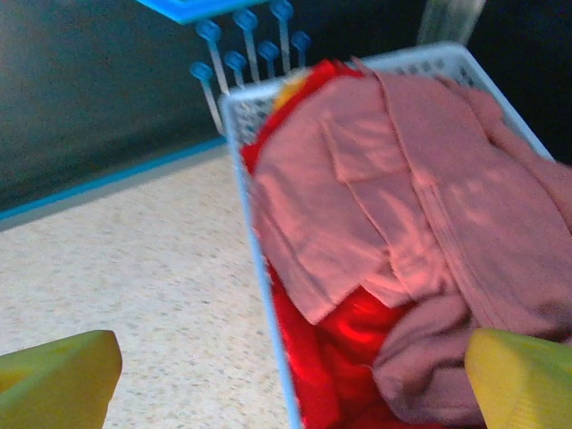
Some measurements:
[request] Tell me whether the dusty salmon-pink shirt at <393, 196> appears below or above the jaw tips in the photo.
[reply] In the photo, the dusty salmon-pink shirt at <393, 196> is above the jaw tips.
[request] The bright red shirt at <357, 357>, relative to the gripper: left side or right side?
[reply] To center on the bright red shirt at <357, 357>, the arm must translate right.
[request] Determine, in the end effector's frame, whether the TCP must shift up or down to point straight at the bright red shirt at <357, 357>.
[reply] To aim directly at the bright red shirt at <357, 357>, the end effector must shift, in its own frame, down.
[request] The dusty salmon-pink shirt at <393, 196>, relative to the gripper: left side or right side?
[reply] To center on the dusty salmon-pink shirt at <393, 196>, the arm must translate right.
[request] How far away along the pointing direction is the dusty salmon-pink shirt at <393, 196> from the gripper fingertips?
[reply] Measured along the approach axis, the fingertips are short of the dusty salmon-pink shirt at <393, 196> by 16.1 centimetres.
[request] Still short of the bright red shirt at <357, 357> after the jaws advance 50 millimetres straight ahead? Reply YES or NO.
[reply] YES
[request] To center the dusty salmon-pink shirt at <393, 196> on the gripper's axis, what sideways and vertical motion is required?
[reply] The alignment correction needed for the dusty salmon-pink shirt at <393, 196> in the end effector's frame is 7.3 centimetres right and 2.3 centimetres down.
